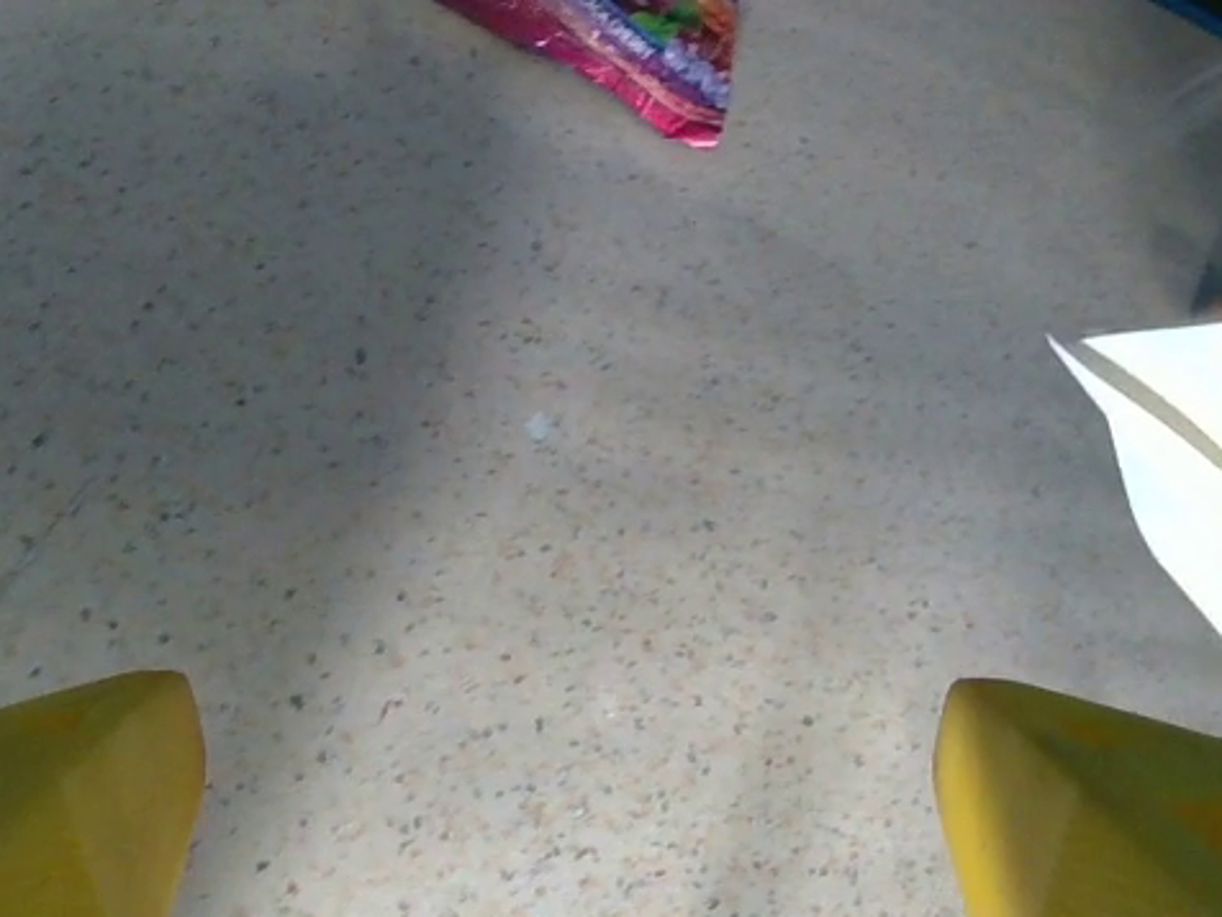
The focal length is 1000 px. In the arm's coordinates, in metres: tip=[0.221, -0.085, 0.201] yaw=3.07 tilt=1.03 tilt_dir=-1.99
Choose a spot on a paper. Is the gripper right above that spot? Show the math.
Paper: at (1215, 481)
Going straight down, the gripper lands at: (181, 809)
Offset right in the picture ~ 0.255 m
Offset up in the picture ~ 0.090 m
Picture right, in the arm's axes = (cos(yaw), sin(yaw)) = (cos(3.07), sin(3.07)) = (-0.997, 0.072)
Picture up, in the arm's axes = (-sin(yaw), cos(yaw)) = (-0.072, -0.997)
Move = offset right * picture right + offset up * picture up = 0.255 * (-0.997, 0.072) + 0.090 * (-0.072, -0.997) = (-0.261, -0.071) m
Target = tip + move = (0.221, -0.085) + (-0.261, -0.071) = (-0.040, -0.156) m
Length of the move = sqrt((-0.261)**2 + (-0.071)**2) = 0.270 m
Lined up (within 0.02 m)? 0.270 >= 0.02, so no
